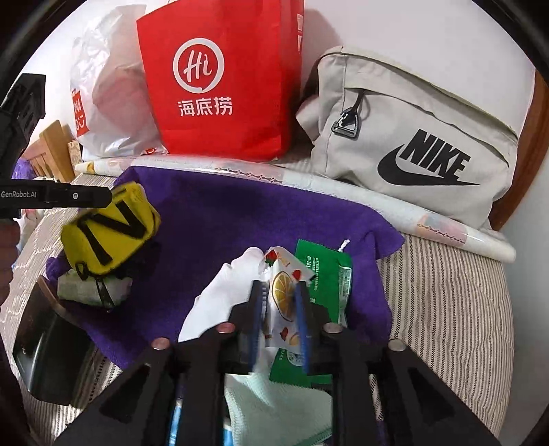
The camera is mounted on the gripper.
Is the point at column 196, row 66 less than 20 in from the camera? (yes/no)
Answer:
yes
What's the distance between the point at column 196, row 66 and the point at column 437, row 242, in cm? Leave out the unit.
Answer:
39.7
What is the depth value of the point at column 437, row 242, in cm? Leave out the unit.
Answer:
22.3
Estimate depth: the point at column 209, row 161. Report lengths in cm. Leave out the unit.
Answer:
25.0
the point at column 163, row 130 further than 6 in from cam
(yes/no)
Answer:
yes
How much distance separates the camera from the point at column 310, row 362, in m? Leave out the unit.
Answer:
0.067
